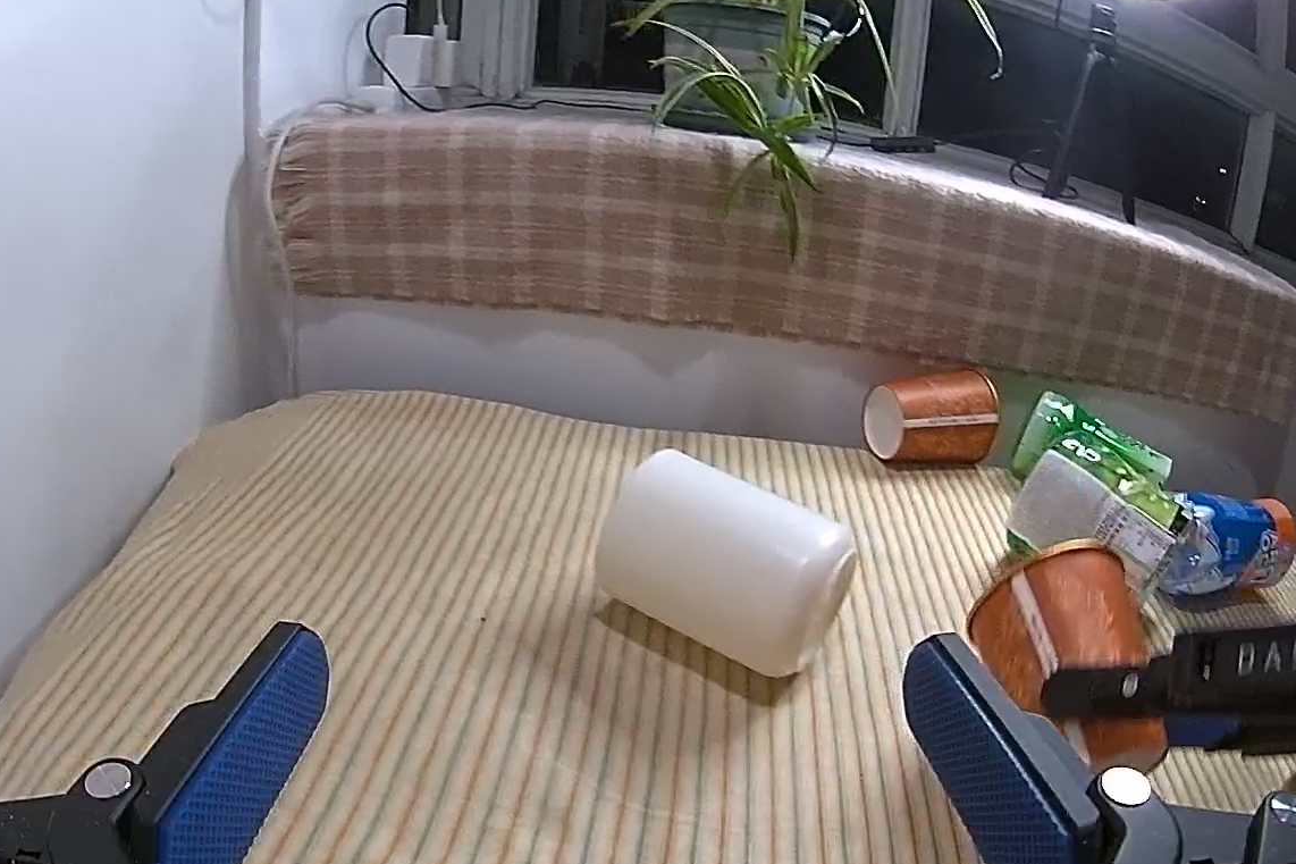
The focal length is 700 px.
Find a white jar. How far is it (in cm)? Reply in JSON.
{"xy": [721, 577], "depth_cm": 27.0}
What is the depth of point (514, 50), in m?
1.062
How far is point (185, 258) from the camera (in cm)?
41.9
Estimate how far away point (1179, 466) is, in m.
0.497
